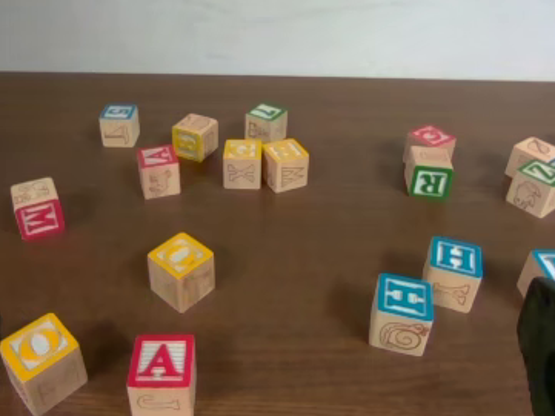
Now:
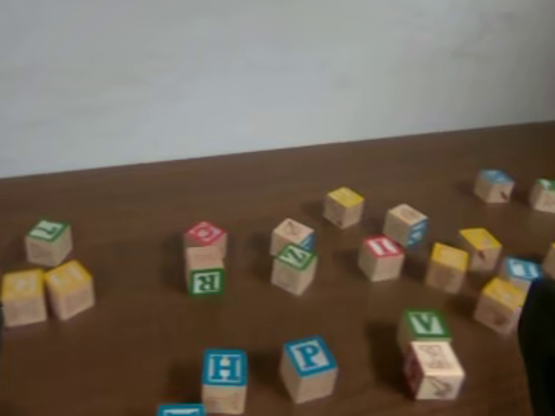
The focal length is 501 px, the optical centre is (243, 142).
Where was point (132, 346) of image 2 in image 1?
[345, 227]
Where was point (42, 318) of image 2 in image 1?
[256, 186]
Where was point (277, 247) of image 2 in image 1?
[518, 163]
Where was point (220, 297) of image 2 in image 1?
[443, 203]
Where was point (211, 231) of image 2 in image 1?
[438, 135]
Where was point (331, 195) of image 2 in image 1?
out of view
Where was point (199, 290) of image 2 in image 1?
[419, 191]
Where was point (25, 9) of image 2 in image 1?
out of view
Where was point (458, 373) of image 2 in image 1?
out of view
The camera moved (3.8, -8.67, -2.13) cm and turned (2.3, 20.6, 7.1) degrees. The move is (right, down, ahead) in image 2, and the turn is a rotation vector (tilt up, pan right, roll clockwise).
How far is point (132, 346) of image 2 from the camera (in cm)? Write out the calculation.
Match in image 1: (345, 227)
Lens distortion: small
Corrected for the turn = (345, 227) rotated by (-2.3, -20.6, -7.1) degrees = (174, 245)
Parallax in y = 245 - 346 = -101 px
Pixels from centre = 245 - 142 = 103 px
Depth = (focal length * move down - pixels from centre * move ahead) / parallax = (501 * (-8.67) - 103 * (-2.13)) / (-101) = (-4343.67 - (-219.39)) / (-101) = -4124.28 / (-101) = 40.8 cm
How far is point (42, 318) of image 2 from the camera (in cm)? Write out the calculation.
Match in image 1: (256, 186)
Lens distortion: small
Corrected for the turn = (256, 186) rotated by (-2.3, -20.6, -7.1) degrees = (77, 219)
Parallax in y = 219 - 318 = -99 px
Pixels from centre = 219 - 142 = 77 px
Depth = (focal length * move down - pixels from centre * move ahead) / parallax = (501 * (-8.67) - 77 * (-2.13)) / (-99) = (-4343.67 - (-164.01)) / (-99) = -4179.66 / (-99) = 42.2 cm
